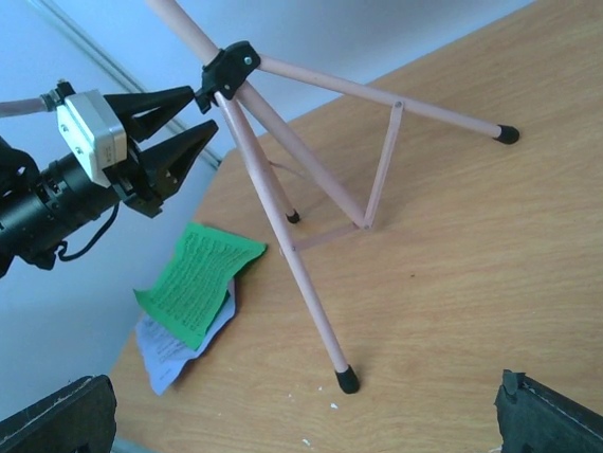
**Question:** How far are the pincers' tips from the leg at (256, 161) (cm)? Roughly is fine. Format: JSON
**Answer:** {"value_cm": 30}

